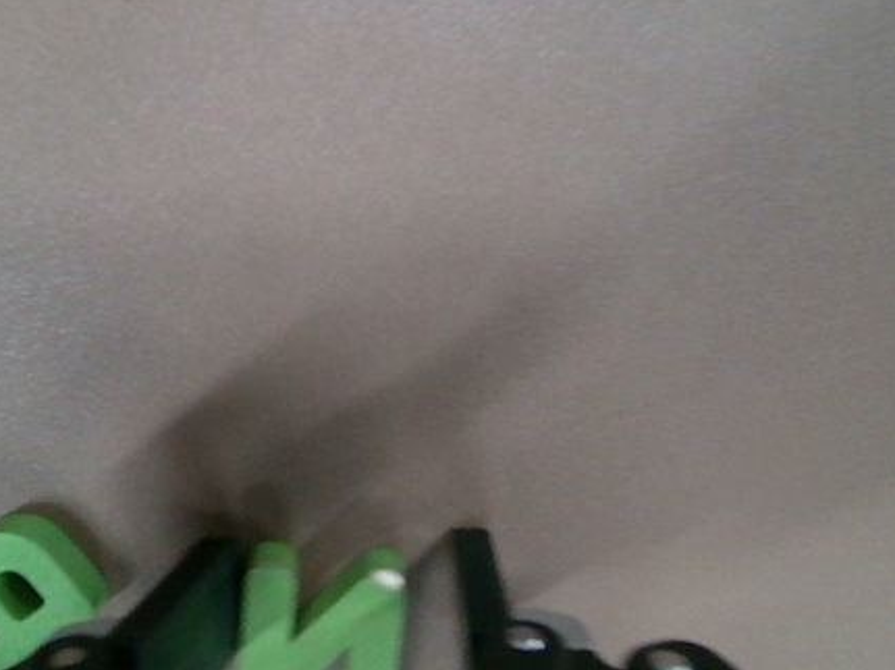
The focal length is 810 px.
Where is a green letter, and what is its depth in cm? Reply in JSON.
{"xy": [356, 617], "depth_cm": 14.1}
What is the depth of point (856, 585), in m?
0.159
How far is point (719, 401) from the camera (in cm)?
15.0
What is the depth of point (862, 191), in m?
0.144
